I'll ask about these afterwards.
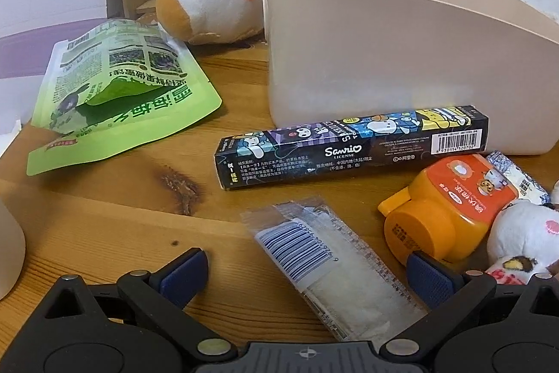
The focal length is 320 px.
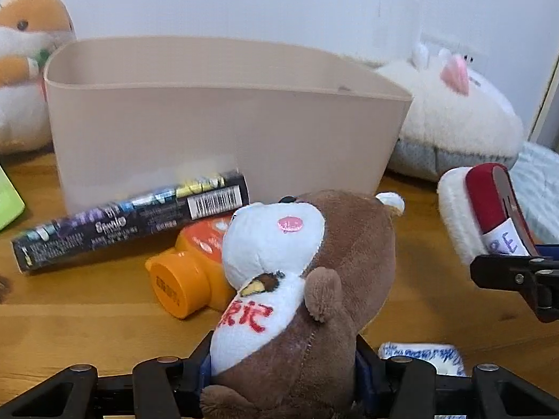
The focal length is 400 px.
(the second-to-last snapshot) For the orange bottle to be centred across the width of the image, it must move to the left.
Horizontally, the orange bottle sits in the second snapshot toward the left.
